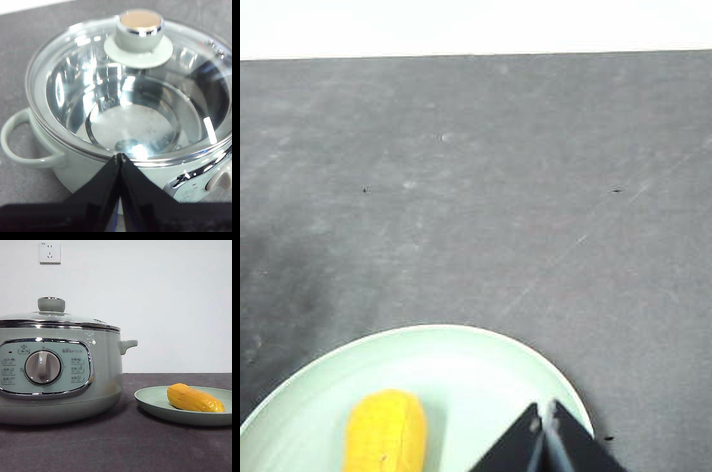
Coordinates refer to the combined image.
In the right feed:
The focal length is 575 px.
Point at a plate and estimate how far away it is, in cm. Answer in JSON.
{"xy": [281, 448], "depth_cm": 33.1}
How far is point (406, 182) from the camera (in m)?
0.536
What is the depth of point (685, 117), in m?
0.588
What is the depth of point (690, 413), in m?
0.343
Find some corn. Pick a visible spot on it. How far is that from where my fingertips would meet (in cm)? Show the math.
Where the fingertips would meet: pixel (545, 416), depth: about 13.4 cm
Corn: pixel (383, 455), depth: about 28.9 cm
Forward = object depth - fingertip depth = 28.9 - 13.4 = 15.5 cm
Right of the fingertips: about -8.1 cm
Down from the fingertips: about 5.0 cm
Distance = sqrt(forward^2 + right^2 + down^2) = sqrt(15.5^2 + (-8.1)^2 + 5.0^2) = 18.2 cm
